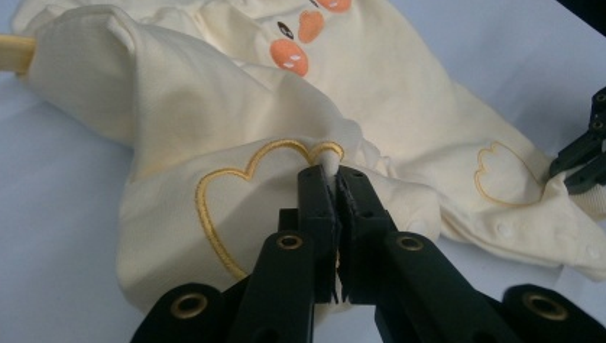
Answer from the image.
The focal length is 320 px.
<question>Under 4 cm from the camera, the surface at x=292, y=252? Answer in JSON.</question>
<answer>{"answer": false}</answer>
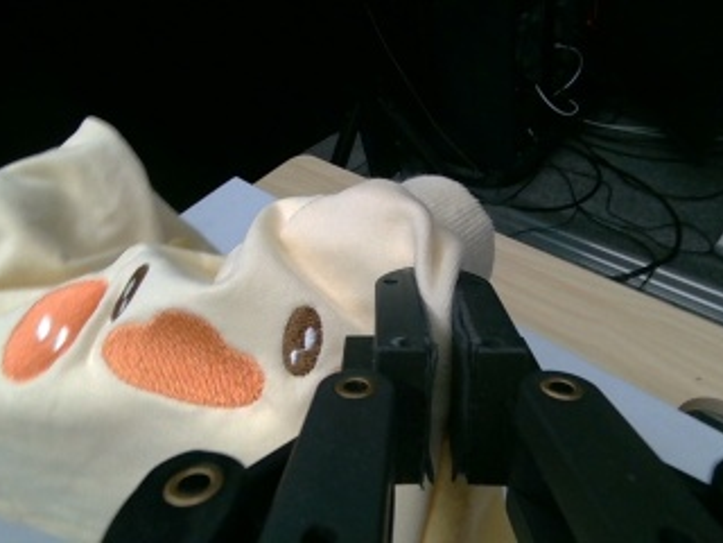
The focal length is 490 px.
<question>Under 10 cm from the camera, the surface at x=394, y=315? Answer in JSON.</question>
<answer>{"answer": true}</answer>
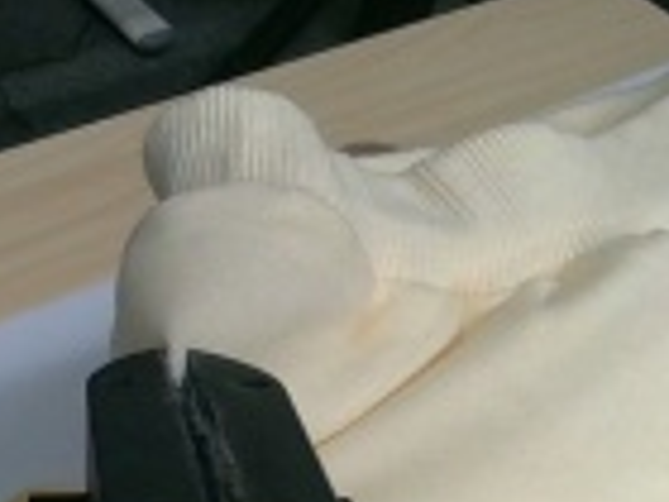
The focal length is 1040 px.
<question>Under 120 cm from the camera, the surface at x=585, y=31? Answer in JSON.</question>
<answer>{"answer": true}</answer>
